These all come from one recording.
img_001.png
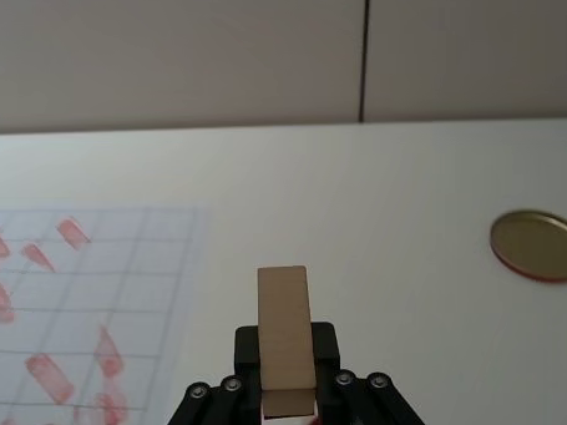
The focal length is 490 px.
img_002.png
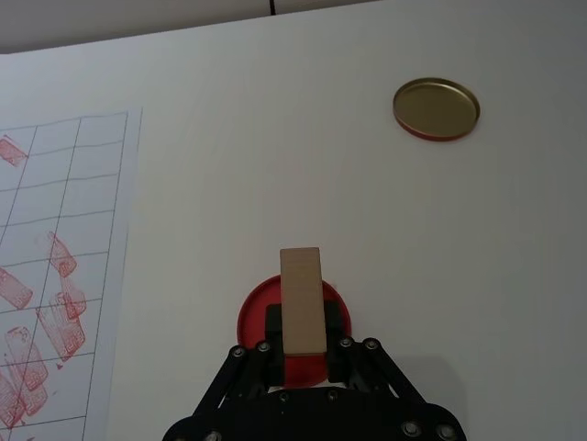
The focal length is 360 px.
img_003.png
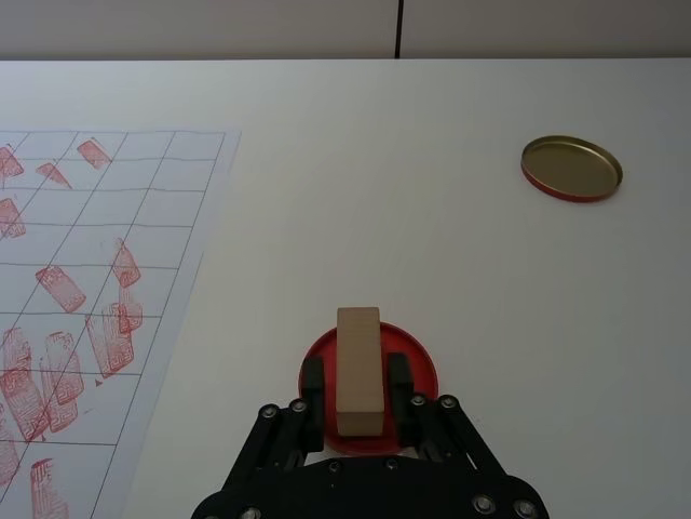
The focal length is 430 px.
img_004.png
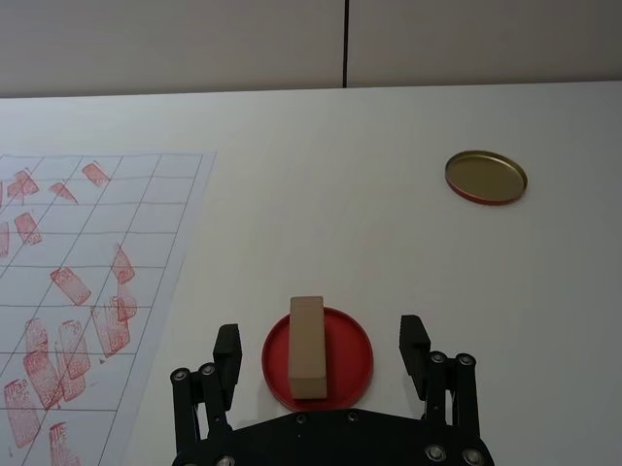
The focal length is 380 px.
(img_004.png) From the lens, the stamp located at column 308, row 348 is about 0.195 m away.
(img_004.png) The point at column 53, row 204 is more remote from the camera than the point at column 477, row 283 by 0.058 m.
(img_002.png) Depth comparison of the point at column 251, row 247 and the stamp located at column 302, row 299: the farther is the point at column 251, row 247.
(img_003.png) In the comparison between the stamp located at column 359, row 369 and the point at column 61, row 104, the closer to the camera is the stamp located at column 359, row 369.
